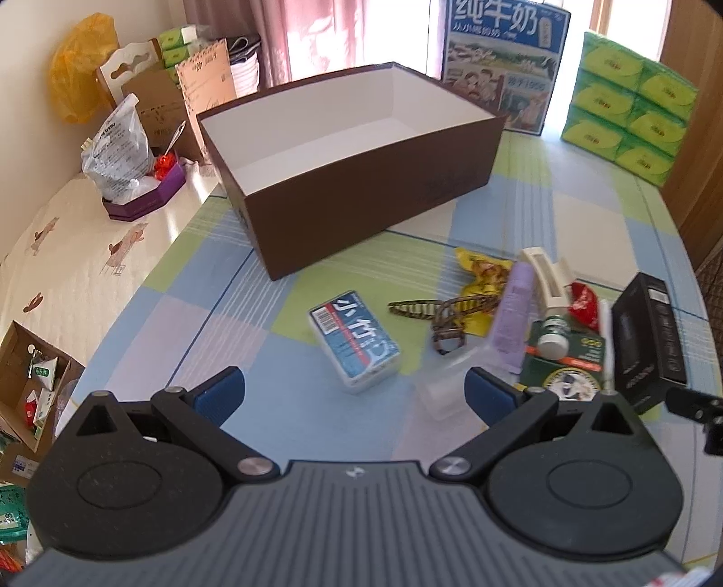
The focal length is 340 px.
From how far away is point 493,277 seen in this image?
0.336 m

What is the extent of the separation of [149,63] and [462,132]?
1.458 metres

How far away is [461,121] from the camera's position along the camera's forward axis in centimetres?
43.7

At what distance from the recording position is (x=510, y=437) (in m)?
0.068

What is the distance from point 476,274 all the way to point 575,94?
49.1 cm

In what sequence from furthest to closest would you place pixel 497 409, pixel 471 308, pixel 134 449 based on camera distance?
pixel 471 308, pixel 497 409, pixel 134 449

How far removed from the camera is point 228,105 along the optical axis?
0.406 meters

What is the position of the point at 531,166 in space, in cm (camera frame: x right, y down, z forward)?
(30.0, -20.6, 49.4)

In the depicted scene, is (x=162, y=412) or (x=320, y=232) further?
(x=320, y=232)

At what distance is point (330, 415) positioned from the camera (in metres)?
0.272

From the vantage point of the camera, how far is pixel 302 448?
25.4 cm

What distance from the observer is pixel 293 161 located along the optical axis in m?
0.492

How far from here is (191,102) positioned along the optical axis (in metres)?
0.943

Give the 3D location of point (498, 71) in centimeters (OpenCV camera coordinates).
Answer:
(25.2, -38.2, 46.7)

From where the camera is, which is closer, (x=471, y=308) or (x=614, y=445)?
(x=614, y=445)

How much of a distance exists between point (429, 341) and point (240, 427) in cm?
19.1

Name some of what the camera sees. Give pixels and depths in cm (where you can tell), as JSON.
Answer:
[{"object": "blue-and-white packet", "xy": [355, 339], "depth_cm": 28.3}, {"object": "clear plastic case", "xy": [445, 389]}, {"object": "open brown box", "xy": [353, 158], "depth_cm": 29.5}]

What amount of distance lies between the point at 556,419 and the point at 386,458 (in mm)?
200
